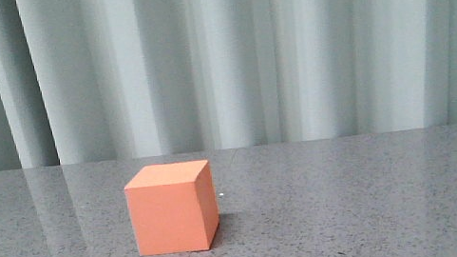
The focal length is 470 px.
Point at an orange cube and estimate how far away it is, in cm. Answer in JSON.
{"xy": [173, 208], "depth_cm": 38.3}
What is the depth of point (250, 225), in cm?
43.2
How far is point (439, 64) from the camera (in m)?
0.656
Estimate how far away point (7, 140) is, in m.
0.772
